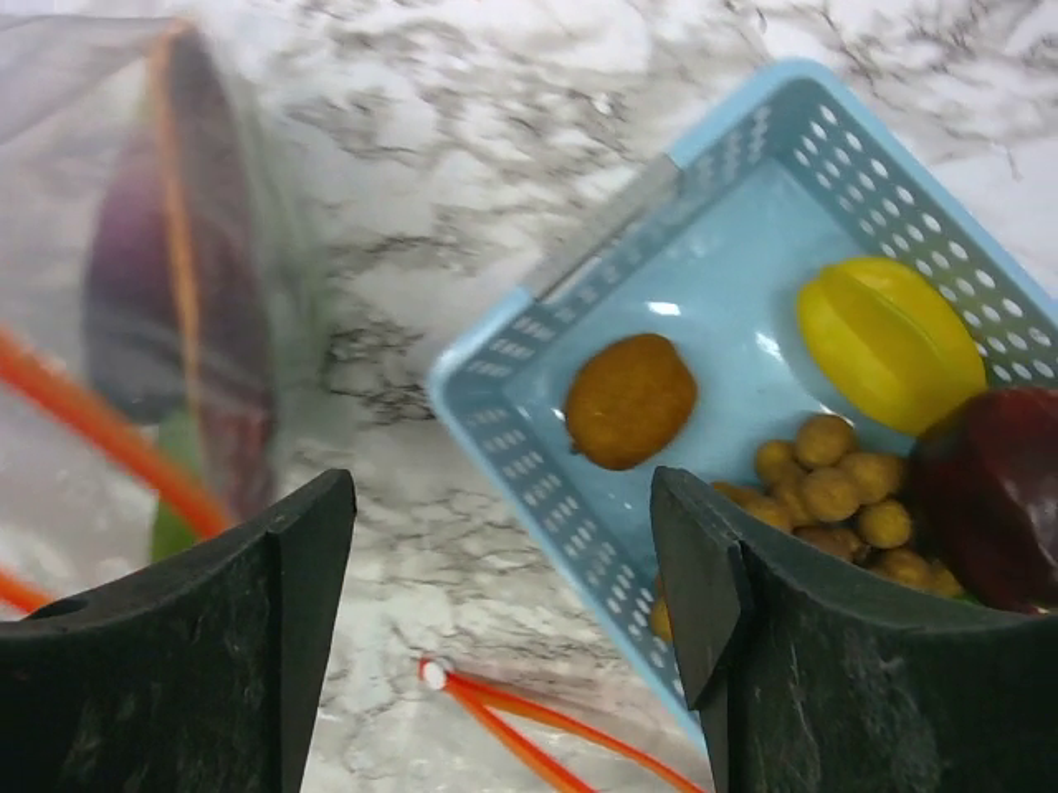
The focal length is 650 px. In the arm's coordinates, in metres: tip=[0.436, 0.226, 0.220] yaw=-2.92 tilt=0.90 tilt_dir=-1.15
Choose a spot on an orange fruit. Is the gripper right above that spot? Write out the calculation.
Orange fruit: pixel (629, 402)
Where the gripper would land: (594, 436)
Offset right in the image ≈ 0.016 m
Offset up in the image ≈ 0.016 m
Image right, in the arm's axes = (cos(yaw), sin(yaw)) = (cos(-2.92), sin(-2.92)) = (-0.976, -0.220)
Image up, in the arm's axes = (-sin(yaw), cos(yaw)) = (0.220, -0.976)
Move = offset right × image right + offset up × image up = 0.016 × (-0.976, -0.220) + 0.016 × (0.220, -0.976) = (-0.012, -0.019) m
Target = tip + move = (0.436, 0.226) + (-0.012, -0.019) = (0.424, 0.207) m
Distance to move = √((-0.012)² + (-0.019)²) = 0.022 m
Lined up (within 0.02 m)? 0.022 ≥ 0.02, so no
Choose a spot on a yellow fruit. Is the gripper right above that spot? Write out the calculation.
Yellow fruit: pixel (891, 339)
Where the gripper would land: (594, 436)
Offset right in the image ≈ 0.129 m
Offset up in the image ≈ 0.043 m
Image right, in the arm's axes = (cos(yaw), sin(yaw)) = (cos(-2.92), sin(-2.92)) = (-0.976, -0.220)
Image up, in the arm's axes = (-sin(yaw), cos(yaw)) = (0.220, -0.976)
Move = offset right × image right + offset up × image up = 0.129 × (-0.976, -0.220) + 0.043 × (0.220, -0.976) = (-0.116, -0.070) m
Target = tip + move = (0.436, 0.226) + (-0.116, -0.070) = (0.320, 0.156) m
Distance to move = √((-0.116)² + (-0.070)²) = 0.135 m
Lined up (within 0.02 m)? 0.135 ≥ 0.02, so no
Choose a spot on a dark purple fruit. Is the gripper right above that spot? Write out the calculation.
Dark purple fruit: pixel (1000, 498)
Where the gripper would land: (594, 436)
Offset right in the image ≈ 0.149 m
Offset up in the image ≈ -0.017 m
Image right, in the arm's axes = (cos(yaw), sin(yaw)) = (cos(-2.92), sin(-2.92)) = (-0.976, -0.220)
Image up, in the arm's axes = (-sin(yaw), cos(yaw)) = (0.220, -0.976)
Move = offset right × image right + offset up × image up = 0.149 × (-0.976, -0.220) + (-0.017) × (0.220, -0.976) = (-0.149, -0.016) m
Target = tip + move = (0.436, 0.226) + (-0.149, -0.016) = (0.287, 0.210) m
Distance to move = √((-0.149)² + (-0.016)²) = 0.150 m
Lined up (within 0.02 m)? 0.150 ≥ 0.02, so no
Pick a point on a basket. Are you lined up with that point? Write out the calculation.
Basket: pixel (514, 430)
Where the gripper would land: (594, 436)
Offset right in the image ≈ -0.044 m
Offset up in the image ≈ 0.002 m
Image right, in the arm's axes = (cos(yaw), sin(yaw)) = (cos(-2.92), sin(-2.92)) = (-0.976, -0.220)
Image up, in the arm's axes = (-sin(yaw), cos(yaw)) = (0.220, -0.976)
Move = offset right × image right + offset up × image up = -0.044 × (-0.976, -0.220) + 0.002 × (0.220, -0.976) = (0.043, 0.008) m
Target = tip + move = (0.436, 0.226) + (0.043, 0.008) = (0.479, 0.234) m
Distance to move = √(0.043² + 0.008²) = 0.044 m
Lined up (within 0.02 m)? 0.044 ≥ 0.02, so no
